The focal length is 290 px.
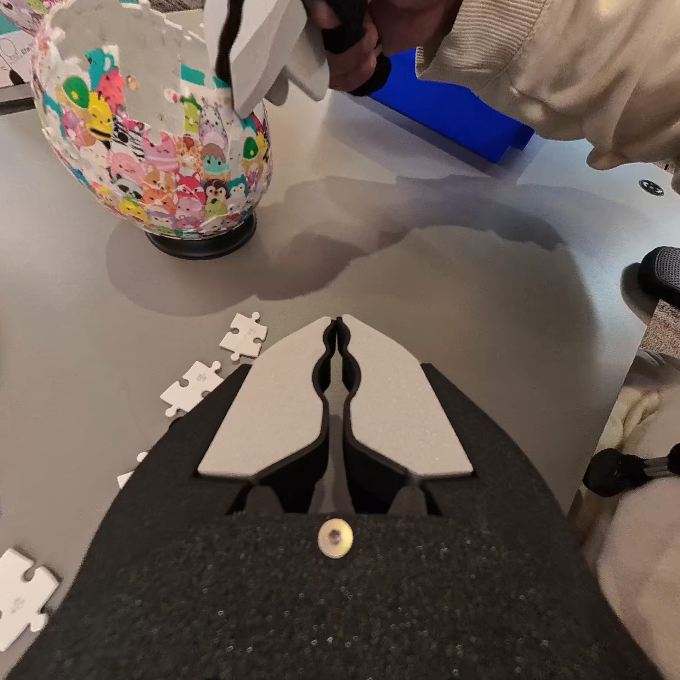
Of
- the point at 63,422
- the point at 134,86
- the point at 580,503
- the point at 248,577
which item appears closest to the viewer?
the point at 248,577

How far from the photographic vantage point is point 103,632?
0.04 metres

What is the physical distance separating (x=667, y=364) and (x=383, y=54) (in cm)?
36.2

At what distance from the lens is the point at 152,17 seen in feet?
0.47

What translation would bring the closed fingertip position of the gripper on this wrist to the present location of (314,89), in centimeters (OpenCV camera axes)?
(-1.4, -13.9, 2.7)

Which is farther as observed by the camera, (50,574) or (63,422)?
(63,422)

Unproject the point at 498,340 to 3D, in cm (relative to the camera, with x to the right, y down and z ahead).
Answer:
(13.2, 0.0, 23.8)

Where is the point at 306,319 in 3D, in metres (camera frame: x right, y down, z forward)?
(-0.026, -0.016, 0.221)

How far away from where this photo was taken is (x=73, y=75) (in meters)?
0.13

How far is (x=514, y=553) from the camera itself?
1.98 inches

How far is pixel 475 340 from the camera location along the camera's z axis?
23.5 cm

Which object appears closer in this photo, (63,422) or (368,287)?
(63,422)

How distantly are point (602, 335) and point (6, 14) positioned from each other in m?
0.63

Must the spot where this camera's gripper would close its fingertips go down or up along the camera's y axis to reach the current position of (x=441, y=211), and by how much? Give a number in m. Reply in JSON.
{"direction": "up", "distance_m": 0.129}

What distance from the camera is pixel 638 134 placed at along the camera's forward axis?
214 millimetres

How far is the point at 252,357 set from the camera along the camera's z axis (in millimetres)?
200

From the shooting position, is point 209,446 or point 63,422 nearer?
point 209,446

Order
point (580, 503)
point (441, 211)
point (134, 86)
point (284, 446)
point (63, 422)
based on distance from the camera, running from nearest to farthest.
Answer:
point (284, 446) → point (134, 86) → point (63, 422) → point (580, 503) → point (441, 211)

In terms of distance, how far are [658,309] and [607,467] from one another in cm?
138.8

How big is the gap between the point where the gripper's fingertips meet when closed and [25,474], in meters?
0.18

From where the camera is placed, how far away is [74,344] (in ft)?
0.61

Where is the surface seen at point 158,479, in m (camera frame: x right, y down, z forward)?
(-0.039, 0.030, 0.062)

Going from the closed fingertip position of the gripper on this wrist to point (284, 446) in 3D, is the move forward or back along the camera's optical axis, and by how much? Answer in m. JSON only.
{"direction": "back", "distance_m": 0.074}

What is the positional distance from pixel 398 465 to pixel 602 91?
0.967ft

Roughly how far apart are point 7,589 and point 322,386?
0.576ft

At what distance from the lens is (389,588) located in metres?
0.04

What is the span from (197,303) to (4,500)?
14.4 centimetres
